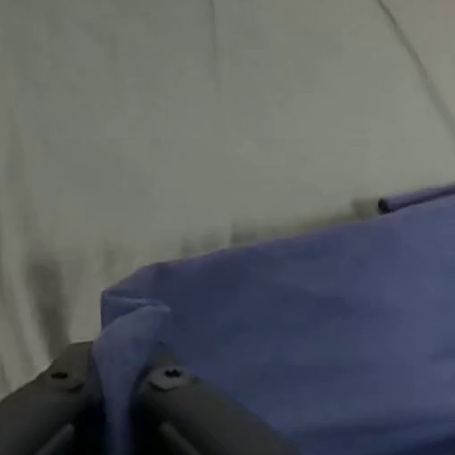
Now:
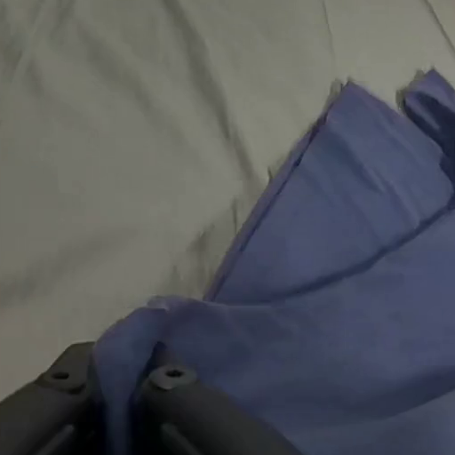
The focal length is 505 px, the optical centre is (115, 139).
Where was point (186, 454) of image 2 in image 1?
on the gripper
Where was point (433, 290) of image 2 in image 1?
out of view
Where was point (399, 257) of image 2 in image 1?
out of view
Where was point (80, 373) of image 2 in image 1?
on the gripper
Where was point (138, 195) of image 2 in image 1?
out of view
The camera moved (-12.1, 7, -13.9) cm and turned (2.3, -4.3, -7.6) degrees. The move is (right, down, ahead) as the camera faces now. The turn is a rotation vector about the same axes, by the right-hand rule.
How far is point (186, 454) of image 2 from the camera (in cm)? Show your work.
Same point in image 1: it moves with the camera, so can't triangulate
Estimated depth ~ 7.0 cm
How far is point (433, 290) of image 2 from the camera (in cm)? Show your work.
Same point in image 1: out of view, so can't triangulate
Estimated depth ~ 27.0 cm
